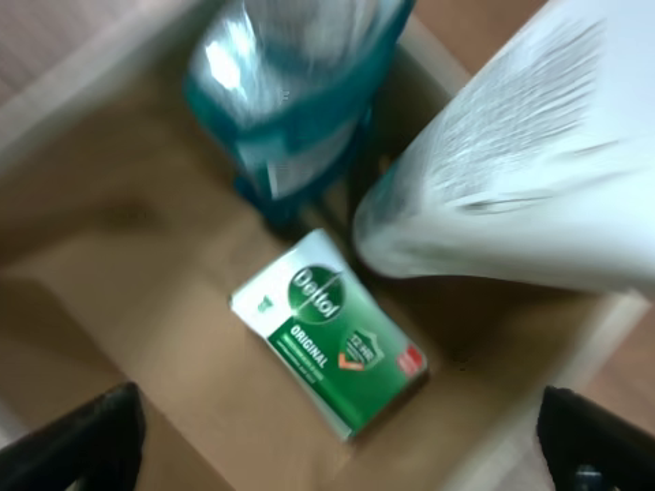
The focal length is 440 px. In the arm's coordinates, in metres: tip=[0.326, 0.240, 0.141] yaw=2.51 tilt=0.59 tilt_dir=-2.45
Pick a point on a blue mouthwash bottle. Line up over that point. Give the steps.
Blue mouthwash bottle: at (294, 55)
Spot straight below the gripper: (311, 350)
Error right in the image: about -0.014 m
Error up in the image: about 0.085 m
Image right, in the arm's axes = (cos(yaw), sin(yaw)) = (cos(2.51), sin(2.51)) = (-0.807, 0.590)
Image up, in the arm's axes = (-sin(yaw), cos(yaw)) = (-0.590, -0.807)
Move = error right * image right + error up * image up = -0.014 * (-0.807, 0.590) + 0.085 * (-0.590, -0.807) = (-0.039, -0.077) m
Goal = tip + move = (0.326, 0.240) + (-0.039, -0.077) = (0.287, 0.163) m
Length of the move = sqrt((-0.039)^2 + (-0.077)^2) = 0.086 m
Lined up before moving (within 0.02 m)? 0.086 >= 0.02, so no
